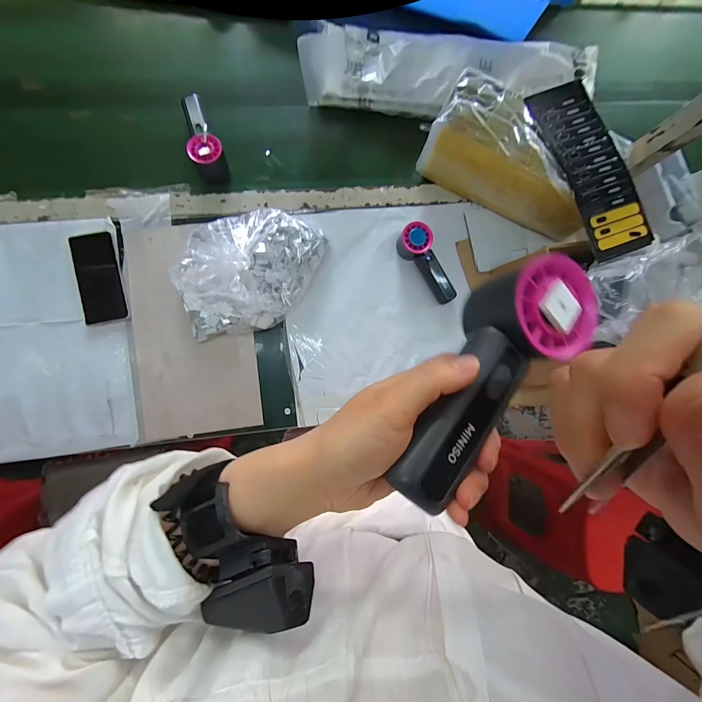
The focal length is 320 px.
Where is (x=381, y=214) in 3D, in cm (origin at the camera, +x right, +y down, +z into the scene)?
(5.6, -25.2, 58.7)

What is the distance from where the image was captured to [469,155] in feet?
1.785

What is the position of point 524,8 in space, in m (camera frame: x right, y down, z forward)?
(0.338, -0.667, 0.616)

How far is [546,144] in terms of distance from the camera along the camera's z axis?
1.719 ft

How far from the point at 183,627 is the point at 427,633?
5.86 inches

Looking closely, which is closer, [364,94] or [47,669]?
[47,669]

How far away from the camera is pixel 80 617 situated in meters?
0.167

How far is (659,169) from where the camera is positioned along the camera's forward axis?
0.616m

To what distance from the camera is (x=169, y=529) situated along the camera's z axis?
7.10 inches

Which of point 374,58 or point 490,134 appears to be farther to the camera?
point 374,58

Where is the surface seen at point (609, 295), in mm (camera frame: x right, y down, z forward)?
(394, -85, 483)

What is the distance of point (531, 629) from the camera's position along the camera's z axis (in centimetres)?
19.6

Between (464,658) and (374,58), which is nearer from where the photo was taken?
(464,658)

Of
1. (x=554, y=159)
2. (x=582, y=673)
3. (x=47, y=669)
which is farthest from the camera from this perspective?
(x=554, y=159)

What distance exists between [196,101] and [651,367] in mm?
764

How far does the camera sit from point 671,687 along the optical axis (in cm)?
20.0

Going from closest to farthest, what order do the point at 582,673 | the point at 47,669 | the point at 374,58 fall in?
the point at 47,669 < the point at 582,673 < the point at 374,58

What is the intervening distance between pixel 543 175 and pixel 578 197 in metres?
0.068

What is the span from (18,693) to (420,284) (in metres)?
0.604

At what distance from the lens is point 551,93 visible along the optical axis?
0.544m

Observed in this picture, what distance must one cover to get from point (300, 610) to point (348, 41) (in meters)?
0.835

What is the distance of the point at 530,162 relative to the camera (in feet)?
1.724

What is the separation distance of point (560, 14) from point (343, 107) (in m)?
0.596
